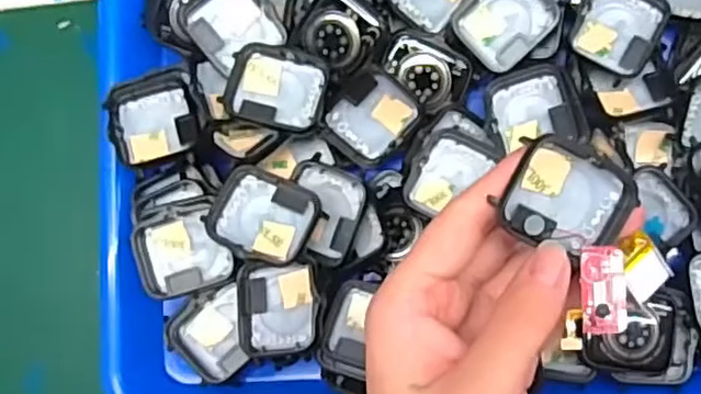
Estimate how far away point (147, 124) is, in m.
0.32
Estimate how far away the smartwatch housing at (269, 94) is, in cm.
31.6
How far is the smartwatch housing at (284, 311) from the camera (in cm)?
30.9
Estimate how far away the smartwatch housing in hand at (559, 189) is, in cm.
24.5
